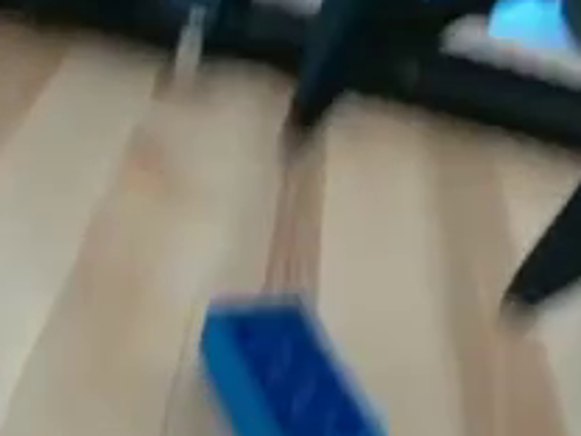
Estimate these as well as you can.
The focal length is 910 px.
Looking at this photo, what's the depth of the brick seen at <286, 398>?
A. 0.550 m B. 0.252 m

B

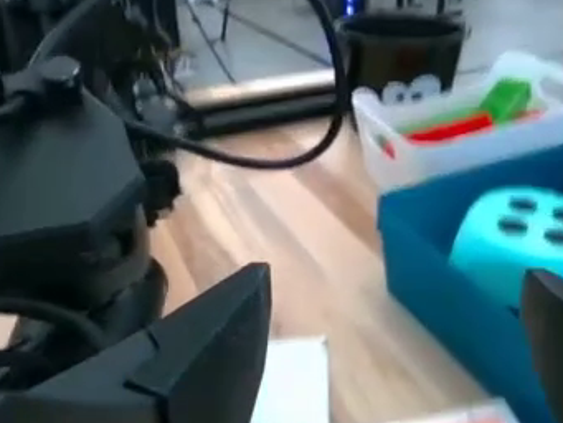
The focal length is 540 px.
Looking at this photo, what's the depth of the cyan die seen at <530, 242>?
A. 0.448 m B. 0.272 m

B

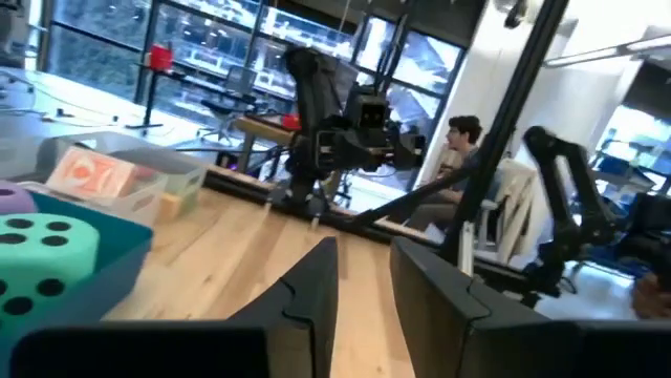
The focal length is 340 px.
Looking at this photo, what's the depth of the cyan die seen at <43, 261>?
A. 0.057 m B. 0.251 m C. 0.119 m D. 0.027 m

B

